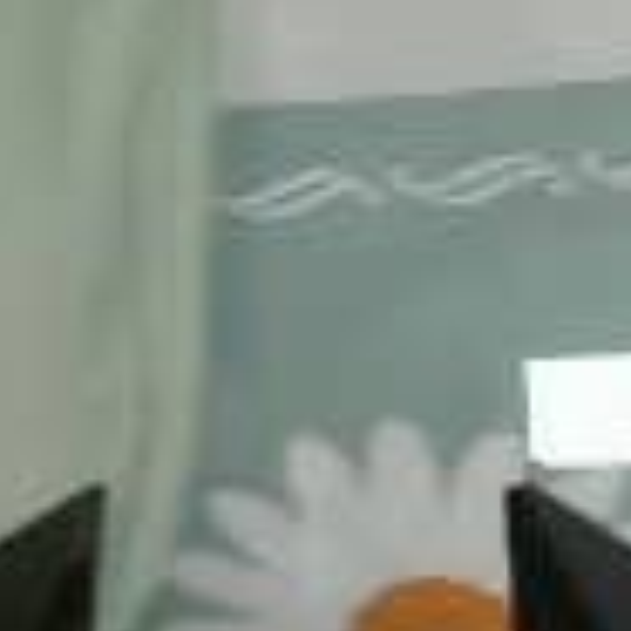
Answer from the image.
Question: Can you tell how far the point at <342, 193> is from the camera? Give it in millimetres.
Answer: ~321 millimetres

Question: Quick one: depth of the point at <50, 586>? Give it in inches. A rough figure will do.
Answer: ~6 inches

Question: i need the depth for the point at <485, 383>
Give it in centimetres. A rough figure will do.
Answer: ~35 centimetres

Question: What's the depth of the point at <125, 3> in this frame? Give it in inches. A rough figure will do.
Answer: ~12 inches

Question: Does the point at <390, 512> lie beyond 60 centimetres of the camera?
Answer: no

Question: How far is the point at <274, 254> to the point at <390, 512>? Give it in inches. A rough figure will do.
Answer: ~3 inches

